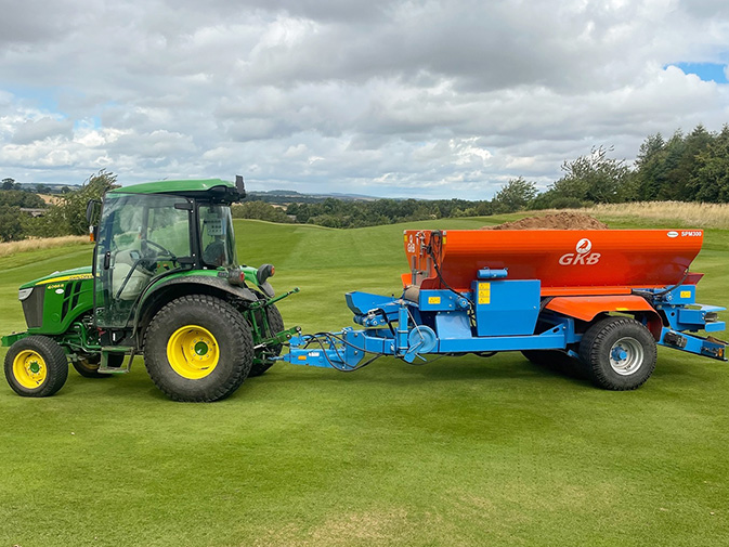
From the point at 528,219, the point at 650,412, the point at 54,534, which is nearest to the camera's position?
the point at 54,534

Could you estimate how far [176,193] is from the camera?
6.45m

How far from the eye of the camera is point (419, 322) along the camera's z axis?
7.11 meters

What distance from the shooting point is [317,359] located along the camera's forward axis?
6763mm

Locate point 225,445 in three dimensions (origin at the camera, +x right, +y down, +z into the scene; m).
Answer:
(-1.09, 1.36, 4.87)

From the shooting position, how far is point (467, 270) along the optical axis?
671cm

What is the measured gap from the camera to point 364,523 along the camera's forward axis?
11.9 feet

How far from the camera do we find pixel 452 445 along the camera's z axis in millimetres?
4907

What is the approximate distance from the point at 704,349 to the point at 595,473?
3.52 metres

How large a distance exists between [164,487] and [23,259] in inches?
1233

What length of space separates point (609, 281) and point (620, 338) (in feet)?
2.40

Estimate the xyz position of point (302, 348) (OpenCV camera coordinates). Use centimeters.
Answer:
(-69, 83, 689)

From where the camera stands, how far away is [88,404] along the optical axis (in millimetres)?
6132

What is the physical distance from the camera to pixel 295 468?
441 cm

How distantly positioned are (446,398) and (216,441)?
8.07ft

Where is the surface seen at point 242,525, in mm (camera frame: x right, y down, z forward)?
(-713, 1470, 3599)

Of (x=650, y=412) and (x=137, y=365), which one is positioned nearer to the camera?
(x=650, y=412)

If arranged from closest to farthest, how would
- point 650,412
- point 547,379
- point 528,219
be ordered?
point 650,412
point 547,379
point 528,219

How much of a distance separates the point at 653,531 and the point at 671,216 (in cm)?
3131

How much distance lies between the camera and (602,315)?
698cm

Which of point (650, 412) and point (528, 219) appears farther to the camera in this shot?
point (528, 219)

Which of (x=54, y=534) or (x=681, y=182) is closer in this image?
(x=54, y=534)

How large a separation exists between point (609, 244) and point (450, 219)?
34.4 metres
